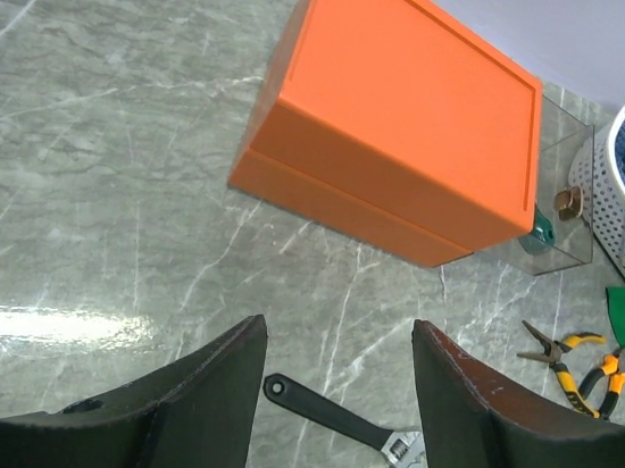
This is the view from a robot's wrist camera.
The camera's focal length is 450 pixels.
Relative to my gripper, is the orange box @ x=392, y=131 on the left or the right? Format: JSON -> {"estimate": "right"}
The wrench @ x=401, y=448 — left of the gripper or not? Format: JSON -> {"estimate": false}
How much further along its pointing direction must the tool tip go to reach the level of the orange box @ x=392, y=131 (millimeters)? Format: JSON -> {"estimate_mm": 205}
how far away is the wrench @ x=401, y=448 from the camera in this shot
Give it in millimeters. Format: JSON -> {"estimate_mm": 428}
